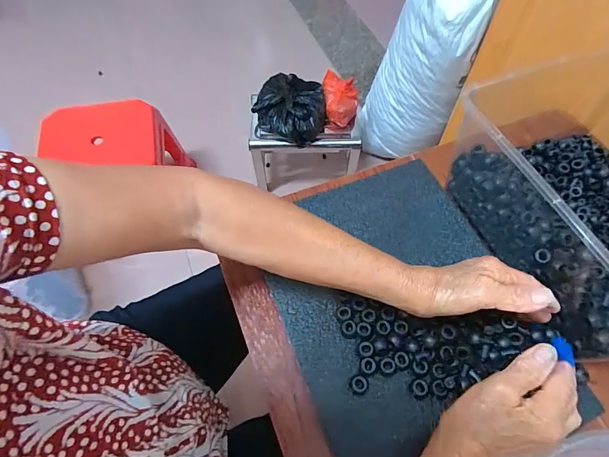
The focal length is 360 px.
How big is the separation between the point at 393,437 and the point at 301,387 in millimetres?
96

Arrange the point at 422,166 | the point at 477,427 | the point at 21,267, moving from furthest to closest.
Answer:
the point at 422,166 → the point at 477,427 → the point at 21,267

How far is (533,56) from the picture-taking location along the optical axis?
589 millimetres

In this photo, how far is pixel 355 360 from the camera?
1.156 ft

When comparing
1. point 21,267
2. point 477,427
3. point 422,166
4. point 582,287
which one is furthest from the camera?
point 422,166

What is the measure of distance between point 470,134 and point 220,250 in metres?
0.36

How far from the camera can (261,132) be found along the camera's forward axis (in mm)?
1005

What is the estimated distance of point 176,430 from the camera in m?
0.35

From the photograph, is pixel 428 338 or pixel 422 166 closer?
pixel 428 338

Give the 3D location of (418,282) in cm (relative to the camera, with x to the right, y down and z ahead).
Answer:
(9.8, 4.6, 30.3)

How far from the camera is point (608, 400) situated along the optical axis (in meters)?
0.34

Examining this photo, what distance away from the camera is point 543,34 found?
0.57 metres

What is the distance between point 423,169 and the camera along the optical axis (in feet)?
1.56

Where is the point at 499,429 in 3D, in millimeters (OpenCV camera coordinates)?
(144, 147, 255)

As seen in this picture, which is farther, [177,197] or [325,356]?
[325,356]

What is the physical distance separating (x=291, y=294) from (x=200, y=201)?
14.4cm

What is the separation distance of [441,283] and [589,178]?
312mm

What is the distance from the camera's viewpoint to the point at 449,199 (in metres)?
0.45

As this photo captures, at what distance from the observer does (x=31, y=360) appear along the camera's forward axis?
0.25m

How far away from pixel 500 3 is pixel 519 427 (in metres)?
0.66

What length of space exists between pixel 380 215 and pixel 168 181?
0.814 feet

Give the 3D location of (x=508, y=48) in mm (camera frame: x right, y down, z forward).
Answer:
(367, -323, 619)

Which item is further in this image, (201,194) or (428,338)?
(428,338)
